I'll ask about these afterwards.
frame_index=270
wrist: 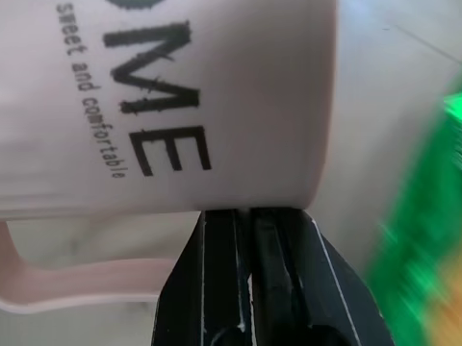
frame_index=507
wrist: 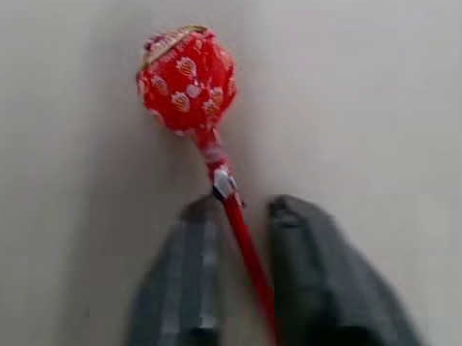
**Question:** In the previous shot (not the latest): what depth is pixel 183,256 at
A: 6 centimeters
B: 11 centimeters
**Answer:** A

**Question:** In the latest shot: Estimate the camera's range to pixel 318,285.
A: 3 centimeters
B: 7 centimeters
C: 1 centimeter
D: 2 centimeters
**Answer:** B

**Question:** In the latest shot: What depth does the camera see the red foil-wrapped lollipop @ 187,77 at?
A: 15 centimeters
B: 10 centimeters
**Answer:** B

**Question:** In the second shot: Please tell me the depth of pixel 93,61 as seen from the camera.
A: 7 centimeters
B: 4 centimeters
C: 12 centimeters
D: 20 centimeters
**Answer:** C

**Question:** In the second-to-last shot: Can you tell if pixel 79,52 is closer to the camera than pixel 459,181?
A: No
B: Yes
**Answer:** B

